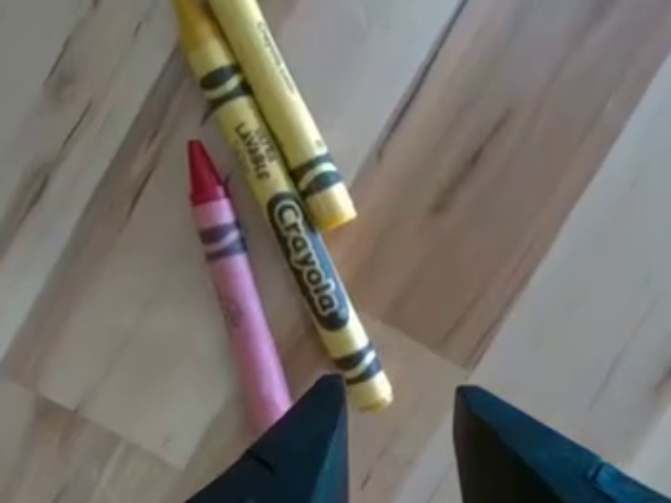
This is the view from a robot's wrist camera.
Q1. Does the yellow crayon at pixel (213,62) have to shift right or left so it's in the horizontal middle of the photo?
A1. right

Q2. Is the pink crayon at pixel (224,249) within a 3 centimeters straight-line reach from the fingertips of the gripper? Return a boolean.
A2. false

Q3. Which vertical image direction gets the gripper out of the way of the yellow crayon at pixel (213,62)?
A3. down

